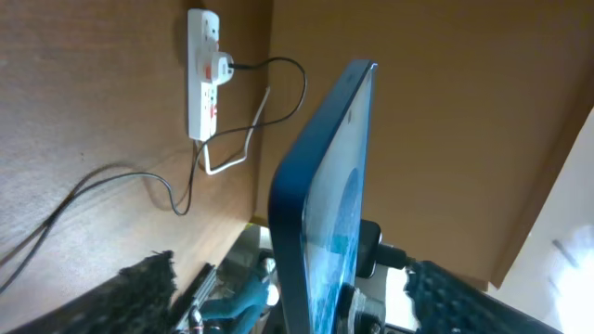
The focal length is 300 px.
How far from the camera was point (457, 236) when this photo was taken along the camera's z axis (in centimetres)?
88.8

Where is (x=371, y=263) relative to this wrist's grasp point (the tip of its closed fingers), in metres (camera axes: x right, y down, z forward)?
(0.058, 0.040, 0.135)

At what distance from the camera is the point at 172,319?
581mm

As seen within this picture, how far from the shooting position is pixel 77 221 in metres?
0.332

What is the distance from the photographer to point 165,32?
0.410 m

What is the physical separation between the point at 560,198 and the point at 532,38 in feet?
7.454

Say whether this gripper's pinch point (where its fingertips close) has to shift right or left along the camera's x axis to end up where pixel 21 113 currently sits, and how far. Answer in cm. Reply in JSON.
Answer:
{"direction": "left", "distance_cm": 23.4}

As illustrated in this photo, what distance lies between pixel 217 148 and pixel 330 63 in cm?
39.4

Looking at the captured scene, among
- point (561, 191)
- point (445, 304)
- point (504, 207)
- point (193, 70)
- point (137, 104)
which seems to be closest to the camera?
point (445, 304)

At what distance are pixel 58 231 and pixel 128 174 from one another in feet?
0.341

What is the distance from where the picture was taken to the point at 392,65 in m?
0.770

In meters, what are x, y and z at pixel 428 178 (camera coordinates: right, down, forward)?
(0.369, 0.031, 0.849)

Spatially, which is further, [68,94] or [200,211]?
[200,211]

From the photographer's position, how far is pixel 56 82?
27.8 centimetres

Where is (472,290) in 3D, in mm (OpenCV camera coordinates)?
(43, 30, 74)

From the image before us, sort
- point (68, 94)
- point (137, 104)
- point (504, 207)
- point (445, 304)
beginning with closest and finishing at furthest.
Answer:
point (445, 304) < point (68, 94) < point (137, 104) < point (504, 207)

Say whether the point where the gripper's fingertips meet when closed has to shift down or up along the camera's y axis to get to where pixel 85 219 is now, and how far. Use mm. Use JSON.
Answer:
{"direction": "down", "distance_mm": 26}

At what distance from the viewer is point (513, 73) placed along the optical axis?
0.698 metres

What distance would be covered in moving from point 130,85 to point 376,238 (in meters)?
0.336

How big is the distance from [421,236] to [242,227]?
0.555 metres

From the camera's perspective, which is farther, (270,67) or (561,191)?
(561,191)

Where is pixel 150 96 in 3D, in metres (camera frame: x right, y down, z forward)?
(-0.199, -0.097, 0.407)

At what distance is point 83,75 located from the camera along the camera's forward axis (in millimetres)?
303

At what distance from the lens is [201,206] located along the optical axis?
628 mm

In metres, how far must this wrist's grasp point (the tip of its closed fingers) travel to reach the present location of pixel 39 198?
0.310

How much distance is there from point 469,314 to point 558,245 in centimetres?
317.9
